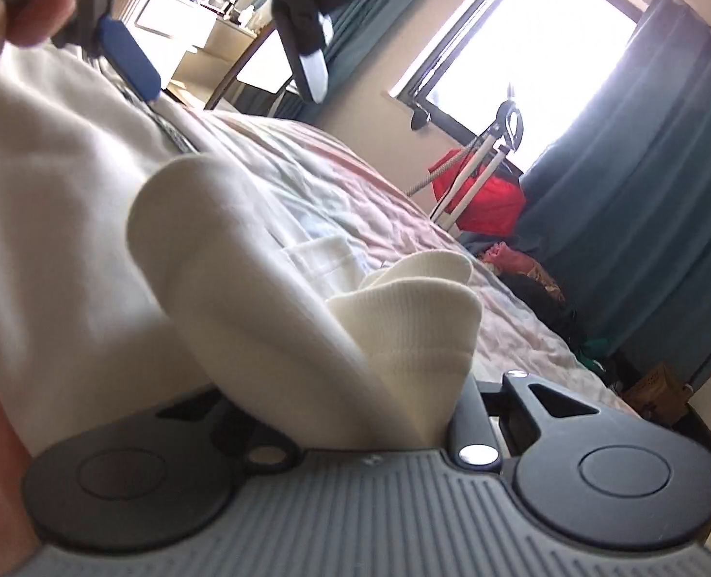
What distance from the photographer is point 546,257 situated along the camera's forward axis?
4.873 feet

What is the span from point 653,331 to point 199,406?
201.3 centimetres

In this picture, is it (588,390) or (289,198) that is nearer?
(289,198)

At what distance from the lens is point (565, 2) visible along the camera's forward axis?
1296 mm

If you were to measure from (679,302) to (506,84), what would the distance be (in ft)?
4.533

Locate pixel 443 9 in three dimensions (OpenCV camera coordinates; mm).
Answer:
(460, -1515, 1495)

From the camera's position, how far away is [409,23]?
1.579m

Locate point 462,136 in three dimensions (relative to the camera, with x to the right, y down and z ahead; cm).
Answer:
(53.9, -76.7, 165.5)

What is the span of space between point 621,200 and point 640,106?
496 mm

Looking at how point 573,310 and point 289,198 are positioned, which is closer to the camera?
point 289,198

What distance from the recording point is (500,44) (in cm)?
153.4

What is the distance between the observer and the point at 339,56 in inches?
65.79

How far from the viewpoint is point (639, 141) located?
119.5 centimetres

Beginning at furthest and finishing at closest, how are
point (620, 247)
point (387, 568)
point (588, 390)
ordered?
1. point (620, 247)
2. point (588, 390)
3. point (387, 568)

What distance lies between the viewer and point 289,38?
117 mm

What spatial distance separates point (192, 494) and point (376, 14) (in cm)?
214.2

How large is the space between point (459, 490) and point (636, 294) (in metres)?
1.874

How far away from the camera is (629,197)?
129.6 cm

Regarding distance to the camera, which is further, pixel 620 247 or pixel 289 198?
pixel 620 247

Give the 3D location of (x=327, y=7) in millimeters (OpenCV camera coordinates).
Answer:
(-12, -106, 107)

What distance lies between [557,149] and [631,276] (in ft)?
2.345

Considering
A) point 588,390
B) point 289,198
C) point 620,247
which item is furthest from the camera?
point 620,247

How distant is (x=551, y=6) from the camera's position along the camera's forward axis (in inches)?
52.76
